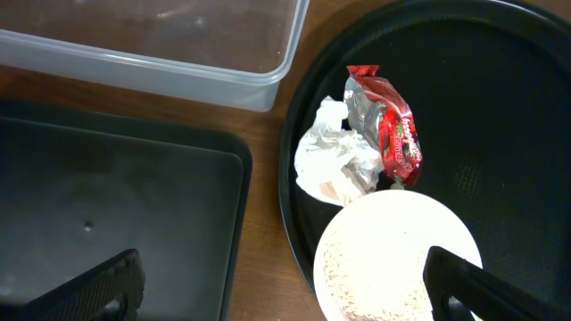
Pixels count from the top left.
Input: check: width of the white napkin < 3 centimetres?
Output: nope
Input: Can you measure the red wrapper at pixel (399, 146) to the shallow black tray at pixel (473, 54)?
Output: 15.3 centimetres
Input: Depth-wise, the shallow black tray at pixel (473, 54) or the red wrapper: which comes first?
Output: the red wrapper
